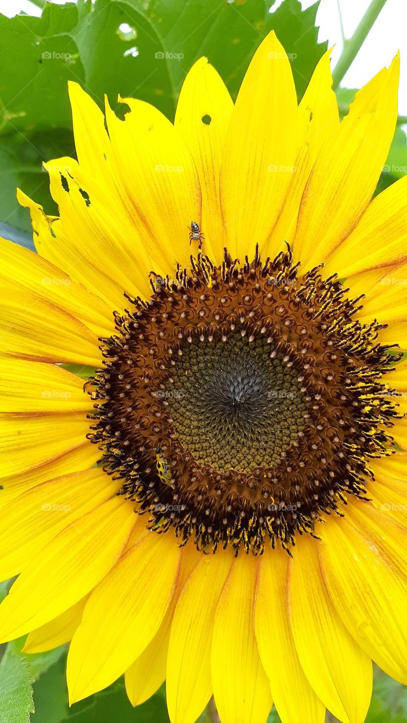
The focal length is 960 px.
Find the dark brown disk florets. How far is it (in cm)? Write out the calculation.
Location: (241, 402)
Endpoints: (104, 465), (376, 339)
Size in the image = √((376 − 104)² + (465 − 339)²) = 300 px
True size ≈ 6.9 cm
Depth = focal length × true size ÷ size in the image = 960 × 6.9 ÷ 300 = 22.1 cm
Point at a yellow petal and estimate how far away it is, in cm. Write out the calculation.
Location: (259, 149)
Endpoints: (242, 262), (275, 34)
Size in the image = √((275 − 242)² + (262 − 34)²) = 230 px
True size ≈ 4.9 cm
Depth = focal length × true size ÷ size in the image = 960 × 4.9 ÷ 230 = 20.5 cm
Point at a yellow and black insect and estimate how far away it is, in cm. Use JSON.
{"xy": [164, 469], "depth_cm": 22.1}
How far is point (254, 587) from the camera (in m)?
0.22
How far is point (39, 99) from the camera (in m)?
0.22
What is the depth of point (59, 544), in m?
0.22
